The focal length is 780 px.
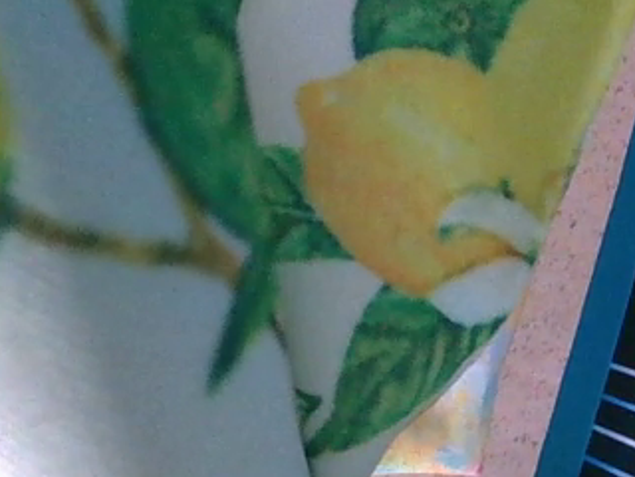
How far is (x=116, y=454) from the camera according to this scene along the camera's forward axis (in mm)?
51

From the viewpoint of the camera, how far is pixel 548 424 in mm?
419

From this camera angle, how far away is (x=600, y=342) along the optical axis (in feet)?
1.447

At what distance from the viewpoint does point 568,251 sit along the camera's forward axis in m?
0.406

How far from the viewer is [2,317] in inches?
1.92

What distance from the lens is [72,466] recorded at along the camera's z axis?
5.1 centimetres

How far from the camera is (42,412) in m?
0.050

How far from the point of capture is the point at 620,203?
43.1 centimetres

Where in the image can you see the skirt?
(155, 142)
